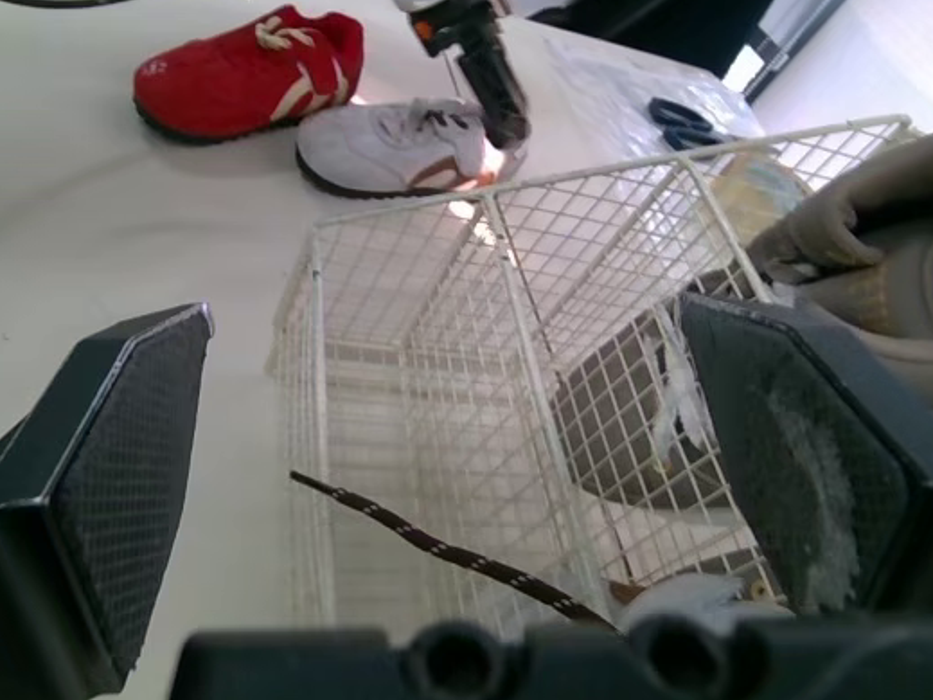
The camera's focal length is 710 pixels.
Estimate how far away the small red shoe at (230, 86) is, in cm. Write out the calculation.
Physical size ≈ 15.9 cm
Endpoints: (143, 120), (362, 37)
Size in the image = √((362 - 143)² + (120 - 37)²) = 234 px
Distance from the camera = focal length · physical size / size in the image = 710 · 15.9 / 234 = 48.2 cm
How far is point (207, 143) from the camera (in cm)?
44.8
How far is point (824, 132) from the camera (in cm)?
27.0
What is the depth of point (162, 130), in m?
0.425
